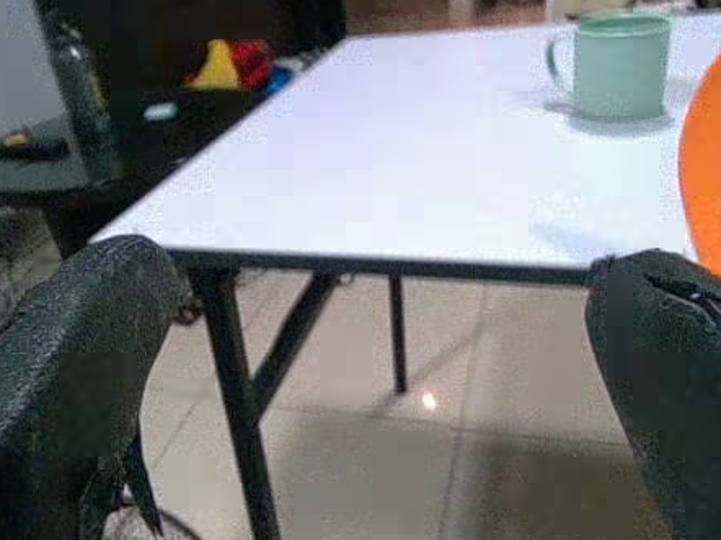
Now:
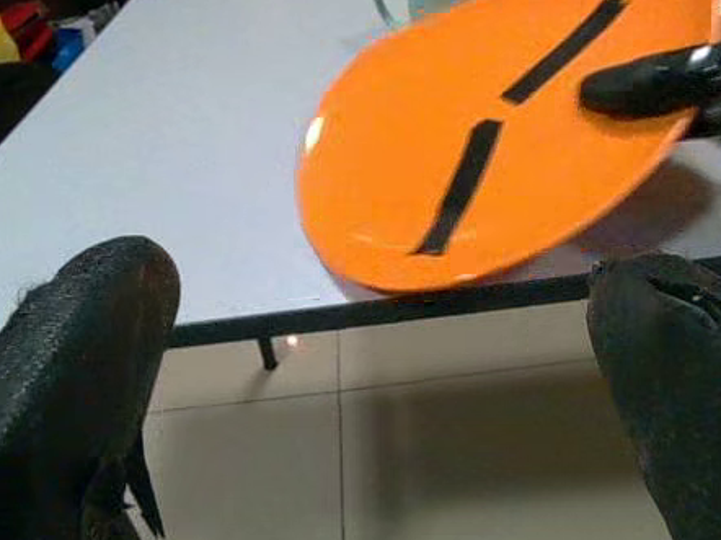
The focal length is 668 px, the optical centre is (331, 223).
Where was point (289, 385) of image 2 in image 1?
[414, 411]
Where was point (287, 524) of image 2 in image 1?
[387, 532]
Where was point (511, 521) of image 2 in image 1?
out of view
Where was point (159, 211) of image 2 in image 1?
[332, 191]
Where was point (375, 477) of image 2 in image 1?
[479, 512]
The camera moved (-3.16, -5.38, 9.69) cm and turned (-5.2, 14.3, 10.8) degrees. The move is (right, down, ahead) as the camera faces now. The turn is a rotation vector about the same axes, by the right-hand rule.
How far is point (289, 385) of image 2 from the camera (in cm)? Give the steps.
Match in image 1: (414, 411)
Lens distortion: small
With the camera's turn undone = (414, 411) rotated by (5.2, -14.3, -10.8) degrees = (275, 343)
Shift in y = 343 - 385 = -42 px
Pixels from centre = 343 - 223 = 120 px
Depth = (focal length * move down - pixels from centre * move ahead) / shift = (668 * (-5.38) - 120 * 9.69) / (-42) = (-3593.84 - 1162.8) / (-42) = -4756.64 / (-42) = 113.3 cm
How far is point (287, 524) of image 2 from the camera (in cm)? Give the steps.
Match in image 1: (387, 532)
Lens distortion: small
With the camera's turn undone = (387, 532) rotated by (5.2, -14.3, -10.8) degrees = (271, 462)
Shift in y = 462 - 524 = -62 px
Pixels from centre = 462 - 223 = 239 px
Depth = (focal length * move down - pixels from centre * move ahead) / shift = (668 * (-5.38) - 239 * 9.69) / (-62) = (-3593.84 - 2315.91) / (-62) = -5909.75 / (-62) = 95.3 cm
